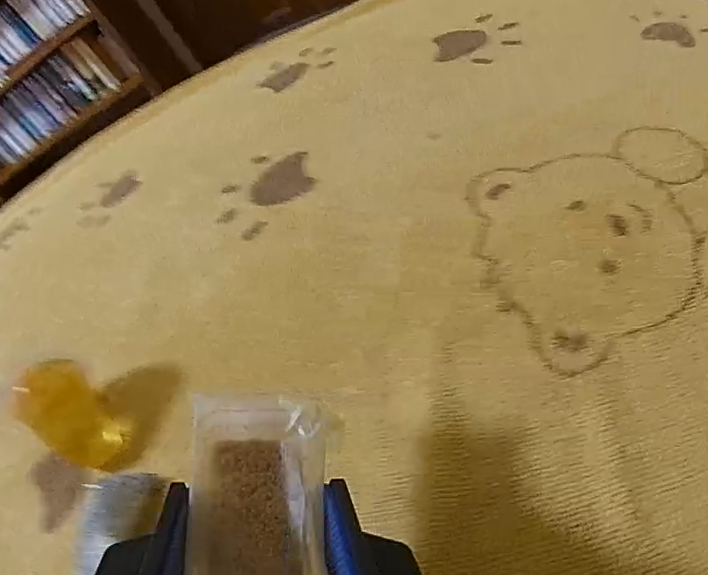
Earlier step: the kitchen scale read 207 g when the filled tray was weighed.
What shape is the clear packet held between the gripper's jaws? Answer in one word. Rectangular
Would the small amber jelly cup seen at <78, 418> be farther from the viewpoint than the silvery packet seen at <113, 519>? Yes
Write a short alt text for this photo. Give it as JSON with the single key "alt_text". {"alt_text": "A gripper holds a clear packet with brown contents above a yellow cloth decorated with paw prints and a bear's face."}
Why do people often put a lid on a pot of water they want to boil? A lid keeps the heat in, so the water boils faster.
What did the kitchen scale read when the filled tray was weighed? It read 207 g.
How far are the silvery packet seen at <113, 519> and the small amber jelly cup seen at <78, 418> from each other? Tell me briefly. I'd say 5.4 centimetres.
distance camera the spot at pixel <237, 67>
Tell me briefly. Its depth is about 43.3 centimetres.
Which is the closer of the two, the spot at pixel <620, 409> or the spot at pixel <357, 21>? Tell me briefly. The closer one is the spot at pixel <620, 409>.
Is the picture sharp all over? No, parts of it are blurry, including the amber item and the shelves in the background.
